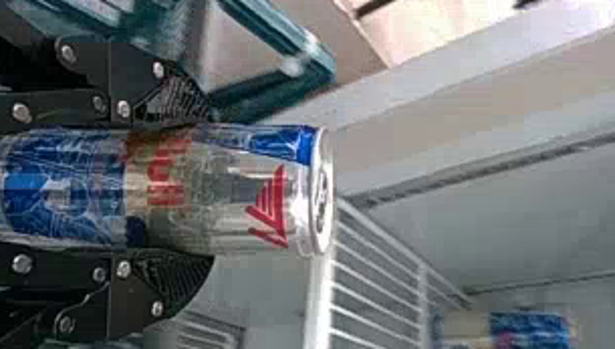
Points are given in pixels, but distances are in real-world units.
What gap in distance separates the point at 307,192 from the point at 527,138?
0.21 m

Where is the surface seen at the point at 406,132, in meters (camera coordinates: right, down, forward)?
(0.068, -0.029, 0.295)

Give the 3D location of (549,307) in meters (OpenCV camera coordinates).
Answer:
(0.300, 0.165, 0.509)

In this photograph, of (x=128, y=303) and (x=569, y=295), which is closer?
(x=128, y=303)

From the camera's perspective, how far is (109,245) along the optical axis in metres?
0.15

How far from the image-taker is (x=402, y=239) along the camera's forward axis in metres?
0.43

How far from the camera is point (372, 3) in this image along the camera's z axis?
1193 mm

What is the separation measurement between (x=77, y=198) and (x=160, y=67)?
0.05 meters

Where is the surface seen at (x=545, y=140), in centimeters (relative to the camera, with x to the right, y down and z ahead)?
(16.2, -2.4, 28.3)

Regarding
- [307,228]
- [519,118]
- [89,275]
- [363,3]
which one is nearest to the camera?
[89,275]

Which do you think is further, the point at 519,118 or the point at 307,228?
the point at 519,118

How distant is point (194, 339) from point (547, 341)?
1.874 ft

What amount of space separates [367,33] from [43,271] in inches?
46.65

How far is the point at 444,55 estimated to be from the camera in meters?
0.27

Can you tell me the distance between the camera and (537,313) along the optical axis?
1.231 feet

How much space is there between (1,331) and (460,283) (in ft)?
1.67

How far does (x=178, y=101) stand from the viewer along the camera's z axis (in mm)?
156

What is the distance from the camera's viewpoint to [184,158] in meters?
0.15

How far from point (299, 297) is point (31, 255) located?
0.55 meters

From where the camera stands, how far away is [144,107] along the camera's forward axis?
5.59 inches

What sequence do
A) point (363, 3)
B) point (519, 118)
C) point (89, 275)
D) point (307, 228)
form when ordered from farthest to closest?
point (363, 3) > point (519, 118) > point (307, 228) > point (89, 275)

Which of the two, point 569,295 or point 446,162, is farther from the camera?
point 569,295

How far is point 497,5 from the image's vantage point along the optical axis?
2831mm
